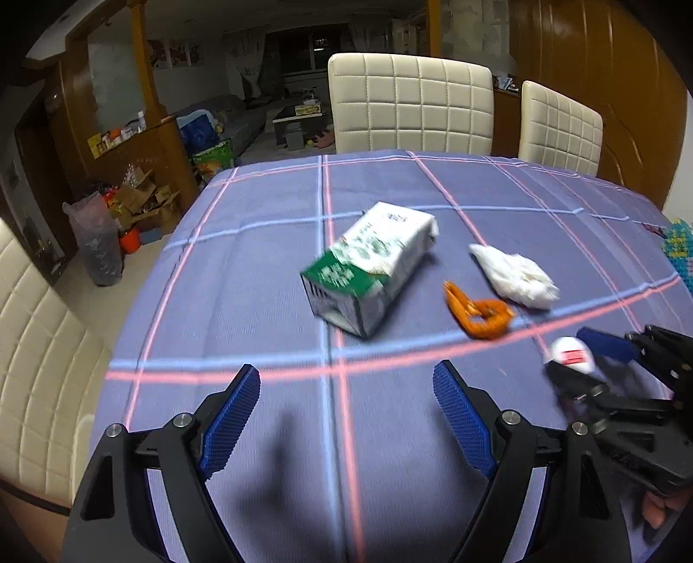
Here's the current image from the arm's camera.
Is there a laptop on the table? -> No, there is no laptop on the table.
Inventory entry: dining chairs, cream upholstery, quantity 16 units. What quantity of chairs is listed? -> 16 units
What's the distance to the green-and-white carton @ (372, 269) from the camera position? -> 16.4 cm
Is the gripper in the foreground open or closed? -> The gripper is open.
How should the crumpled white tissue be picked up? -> Pinch it gently.
